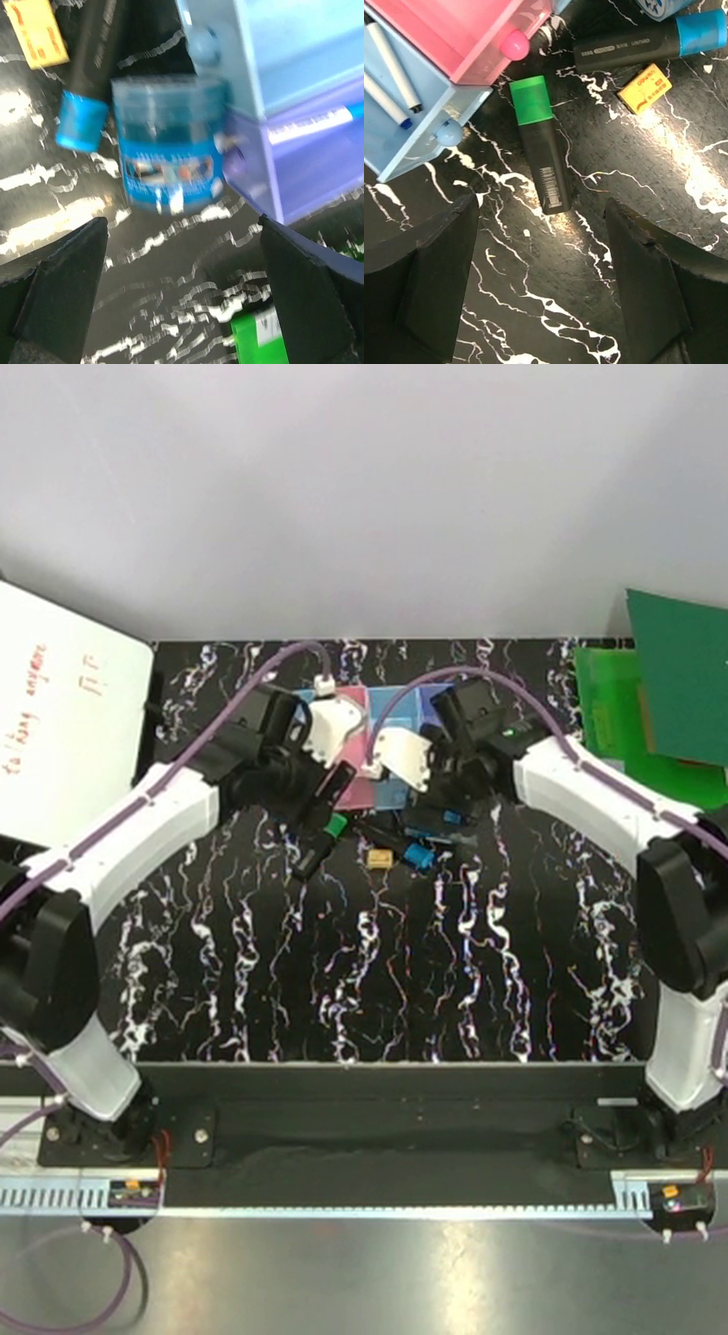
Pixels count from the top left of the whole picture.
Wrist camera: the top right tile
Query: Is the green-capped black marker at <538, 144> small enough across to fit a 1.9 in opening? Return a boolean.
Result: True
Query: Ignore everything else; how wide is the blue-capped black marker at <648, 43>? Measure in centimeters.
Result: That'd be about 2.4 cm.
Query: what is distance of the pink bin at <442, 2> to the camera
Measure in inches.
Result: Looks like 9.8 in.
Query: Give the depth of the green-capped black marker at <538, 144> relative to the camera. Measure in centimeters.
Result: The camera is 25.1 cm from the green-capped black marker at <538, 144>.
